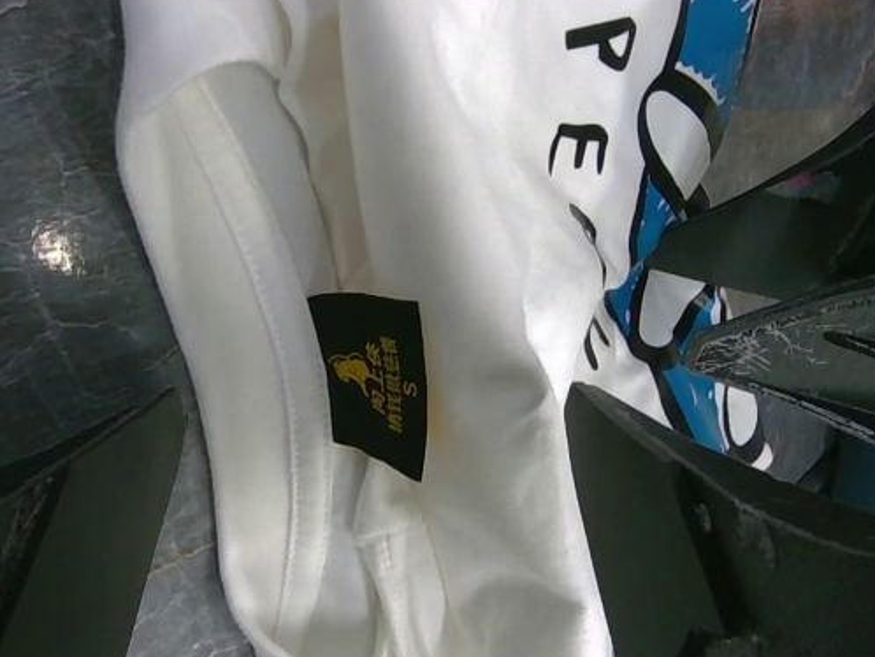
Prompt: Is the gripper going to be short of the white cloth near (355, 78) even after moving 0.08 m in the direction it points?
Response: Nope.

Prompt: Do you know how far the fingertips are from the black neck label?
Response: Roughly 0.014 m.

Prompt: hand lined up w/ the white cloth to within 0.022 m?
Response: Nope.

